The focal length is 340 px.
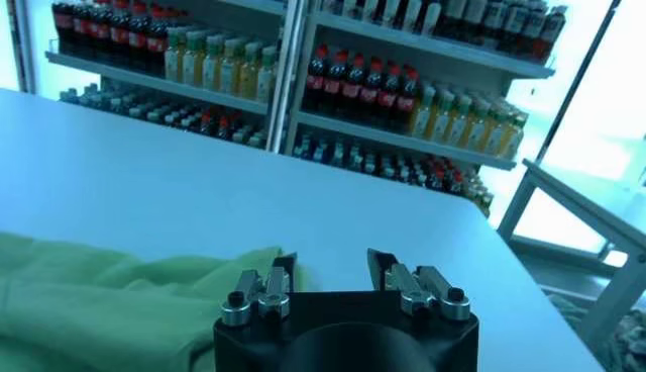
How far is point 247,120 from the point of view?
46.11 inches
